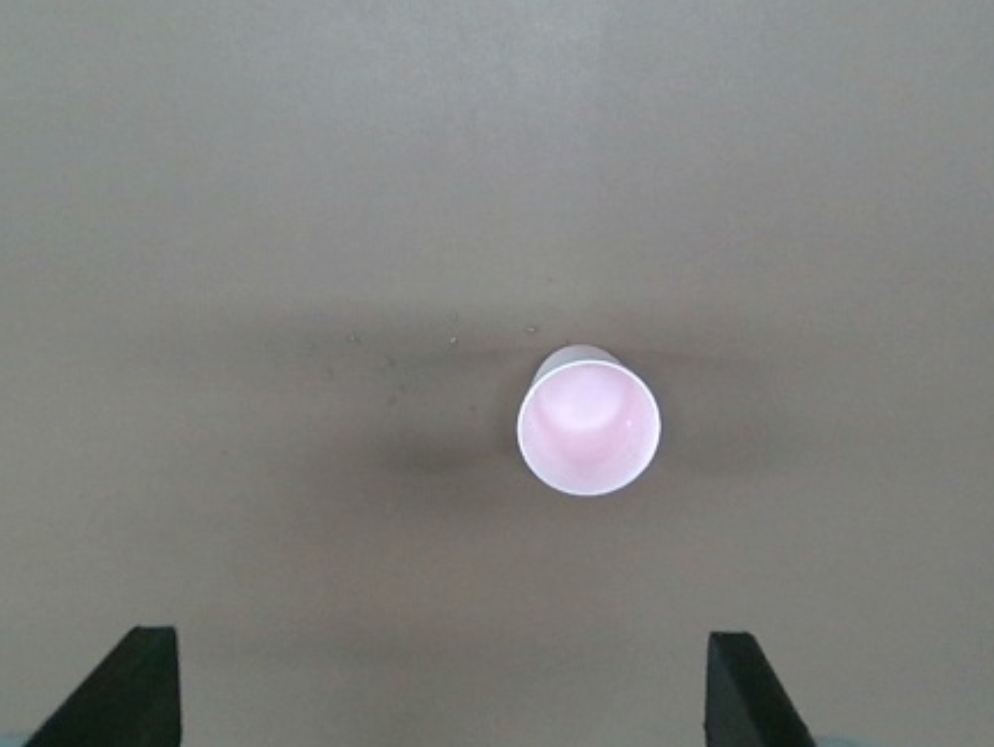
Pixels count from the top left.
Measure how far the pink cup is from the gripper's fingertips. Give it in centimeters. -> 40.3 centimetres
